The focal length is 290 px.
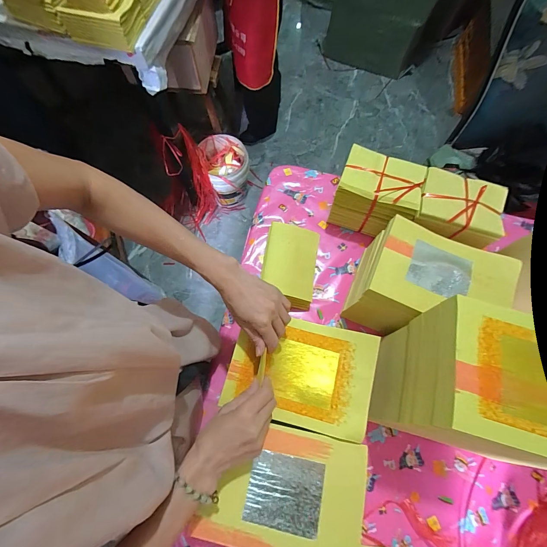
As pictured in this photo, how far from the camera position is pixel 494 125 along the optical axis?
0.980m

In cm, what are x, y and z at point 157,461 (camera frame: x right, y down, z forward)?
(-12.7, 20.6, 31.4)

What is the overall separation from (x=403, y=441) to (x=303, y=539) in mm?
276

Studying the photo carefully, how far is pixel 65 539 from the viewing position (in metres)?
0.177

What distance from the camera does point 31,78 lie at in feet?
3.965

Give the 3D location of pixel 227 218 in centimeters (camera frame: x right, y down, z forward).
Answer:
(-24.2, -29.2, 152.0)

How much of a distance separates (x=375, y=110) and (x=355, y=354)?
169.9 centimetres

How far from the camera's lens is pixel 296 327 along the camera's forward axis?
0.490 meters

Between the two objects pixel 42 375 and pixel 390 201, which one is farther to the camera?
pixel 390 201

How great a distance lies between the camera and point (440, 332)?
38.7 cm

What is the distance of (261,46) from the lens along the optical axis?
1.126m

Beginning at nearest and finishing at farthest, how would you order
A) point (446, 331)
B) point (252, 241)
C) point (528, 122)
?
1. point (446, 331)
2. point (252, 241)
3. point (528, 122)

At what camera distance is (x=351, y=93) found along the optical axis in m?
1.745

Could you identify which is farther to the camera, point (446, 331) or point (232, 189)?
point (232, 189)

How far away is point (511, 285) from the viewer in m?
0.490

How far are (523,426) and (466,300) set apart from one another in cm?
14.7

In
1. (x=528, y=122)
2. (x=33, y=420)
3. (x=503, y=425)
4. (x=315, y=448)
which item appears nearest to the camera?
(x=33, y=420)

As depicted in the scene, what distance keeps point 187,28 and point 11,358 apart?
1190mm

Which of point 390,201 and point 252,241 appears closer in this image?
point 390,201

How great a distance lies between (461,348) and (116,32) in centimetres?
98.8

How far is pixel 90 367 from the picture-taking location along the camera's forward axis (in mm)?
209

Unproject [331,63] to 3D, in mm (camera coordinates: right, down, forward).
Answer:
(361, -1312, 1792)

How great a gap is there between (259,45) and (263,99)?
0.433m
